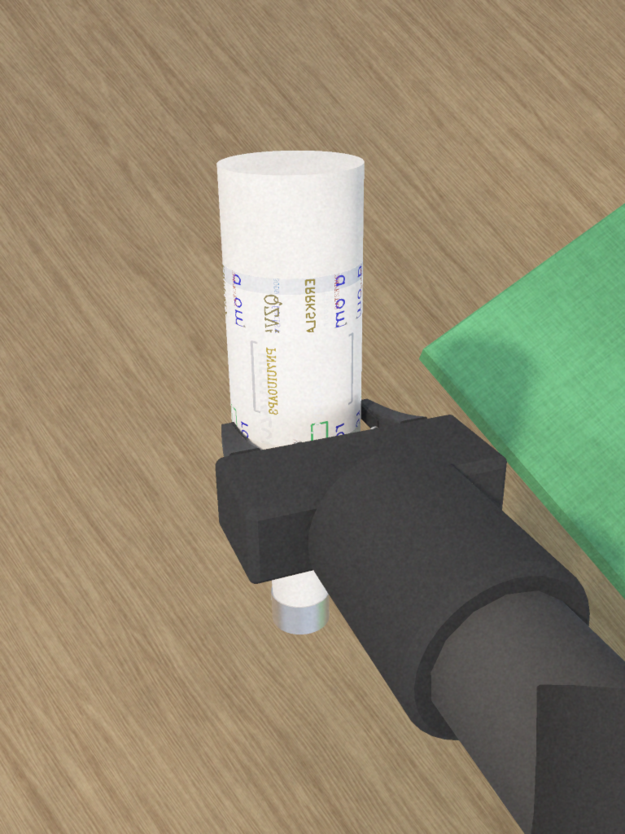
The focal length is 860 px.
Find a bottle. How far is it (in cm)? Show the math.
Pixel: (294, 315)
Edge pixels: (225, 300), (361, 300)
Size in pixels = 361 - 225 = 136 px
Actual size ≈ 5.8 cm
Depth = focal length · actual size / size in pixels = 860 · 5.8 / 136 = 36.7 cm
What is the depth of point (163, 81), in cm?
197.0
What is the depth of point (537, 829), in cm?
19.1
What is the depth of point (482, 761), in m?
0.22
